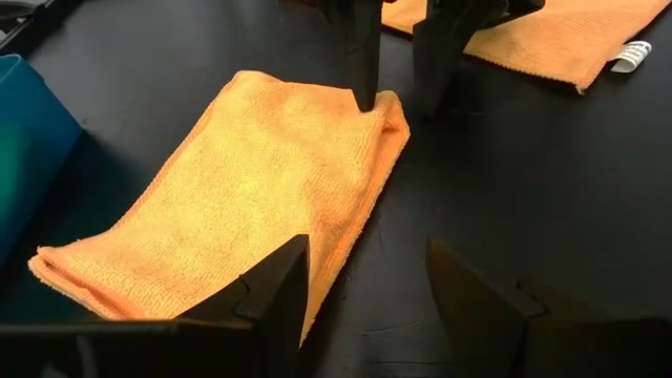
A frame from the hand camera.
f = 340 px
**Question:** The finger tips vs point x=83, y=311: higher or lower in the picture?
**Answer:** higher

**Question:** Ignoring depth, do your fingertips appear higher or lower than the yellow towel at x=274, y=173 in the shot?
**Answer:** lower

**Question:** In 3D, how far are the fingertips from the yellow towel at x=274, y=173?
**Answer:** 112 millimetres

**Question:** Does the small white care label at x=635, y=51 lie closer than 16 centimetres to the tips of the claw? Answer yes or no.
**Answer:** no

